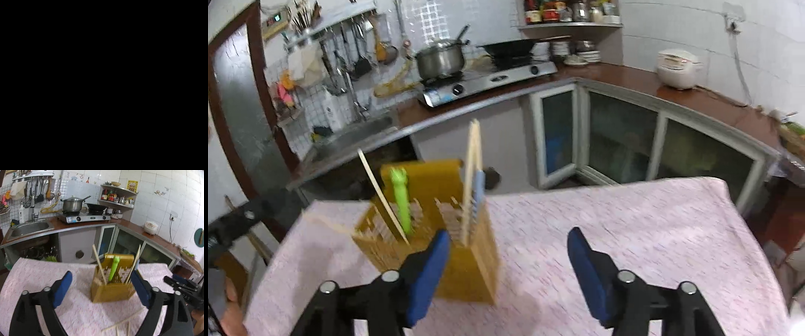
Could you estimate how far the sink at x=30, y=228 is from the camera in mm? 636
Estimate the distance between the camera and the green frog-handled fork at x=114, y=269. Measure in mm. 260
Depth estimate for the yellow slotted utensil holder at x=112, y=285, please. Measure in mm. 219
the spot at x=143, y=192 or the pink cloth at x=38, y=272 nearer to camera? pink cloth at x=38, y=272
